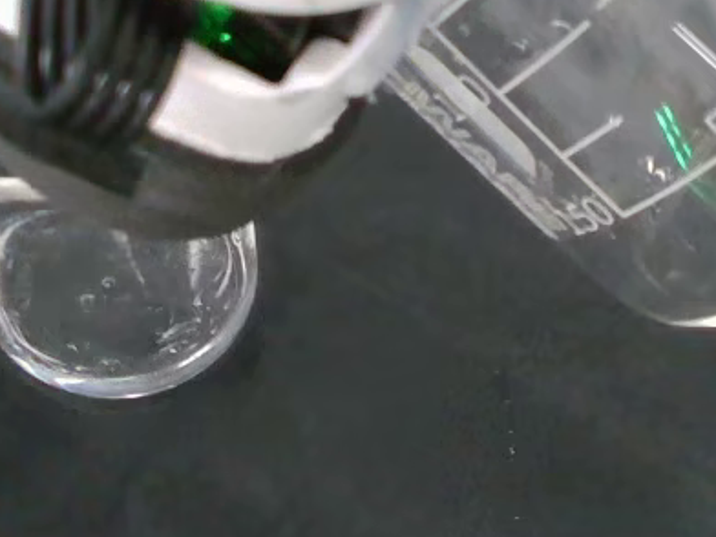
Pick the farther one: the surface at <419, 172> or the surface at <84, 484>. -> the surface at <419, 172>
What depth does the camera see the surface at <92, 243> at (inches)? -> 11.0 in
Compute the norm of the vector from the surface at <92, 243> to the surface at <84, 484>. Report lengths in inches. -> 2.4 in
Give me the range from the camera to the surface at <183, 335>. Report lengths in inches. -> 10.7 in
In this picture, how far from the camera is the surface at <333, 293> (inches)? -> 11.1 in
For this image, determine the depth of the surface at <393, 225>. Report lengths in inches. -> 11.5 in
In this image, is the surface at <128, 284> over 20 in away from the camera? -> no
